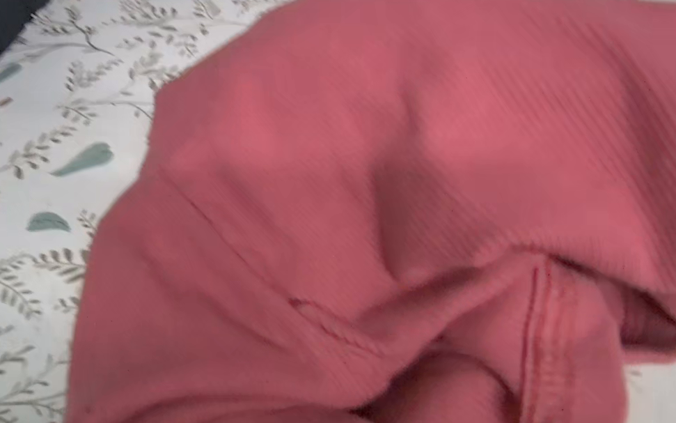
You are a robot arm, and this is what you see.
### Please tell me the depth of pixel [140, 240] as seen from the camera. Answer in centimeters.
approx. 14.3 centimeters

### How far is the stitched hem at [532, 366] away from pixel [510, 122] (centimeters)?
approx. 5.1 centimeters

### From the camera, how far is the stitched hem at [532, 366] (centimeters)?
approx. 10.7 centimeters

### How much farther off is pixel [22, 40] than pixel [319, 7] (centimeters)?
approx. 15.4 centimeters

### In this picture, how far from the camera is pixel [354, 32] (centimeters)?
approx. 13.6 centimeters

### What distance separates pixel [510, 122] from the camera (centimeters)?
approx. 11.7 centimeters

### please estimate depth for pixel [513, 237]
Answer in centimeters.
approx. 11.0 centimeters

